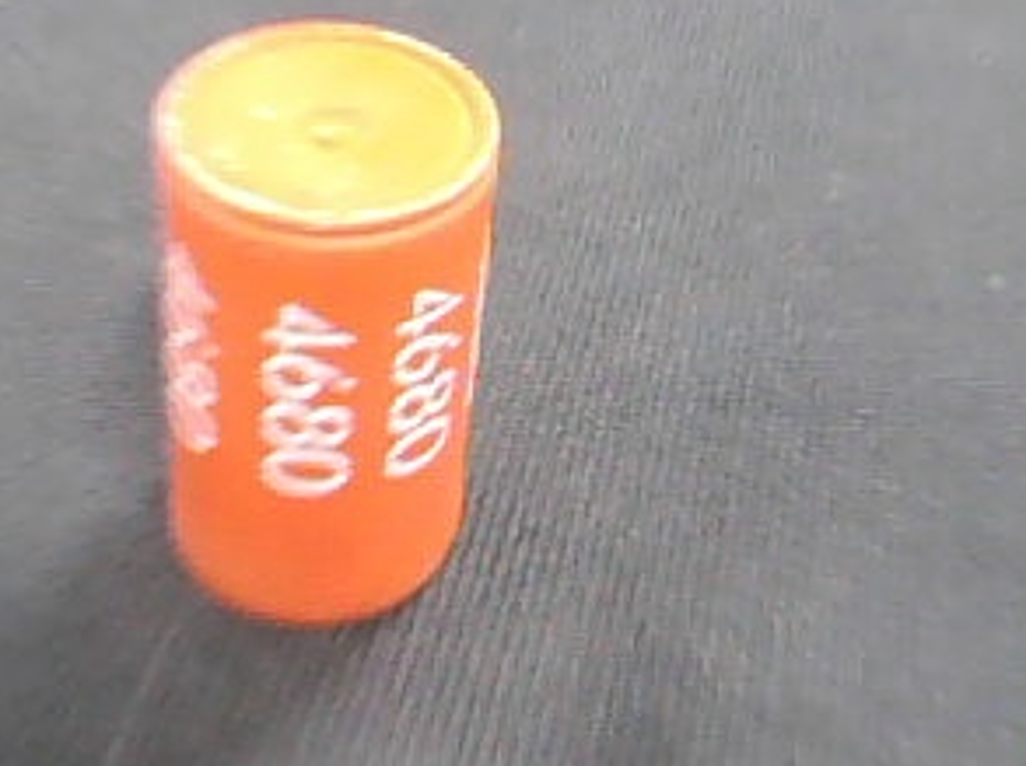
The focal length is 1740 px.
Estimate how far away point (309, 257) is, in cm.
20.1
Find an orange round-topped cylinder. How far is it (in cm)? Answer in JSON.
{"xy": [327, 152], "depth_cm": 20.7}
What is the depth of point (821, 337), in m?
0.311
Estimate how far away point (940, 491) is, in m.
0.285
